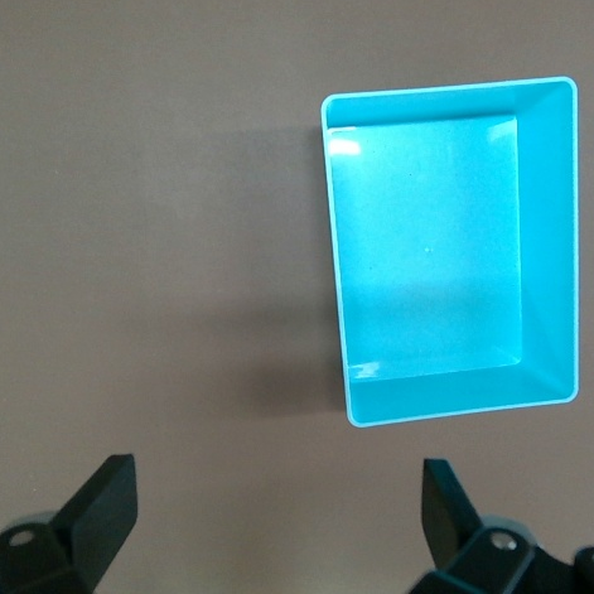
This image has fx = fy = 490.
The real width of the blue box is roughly twenty-five centimetres.
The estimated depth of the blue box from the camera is fifty-six centimetres.
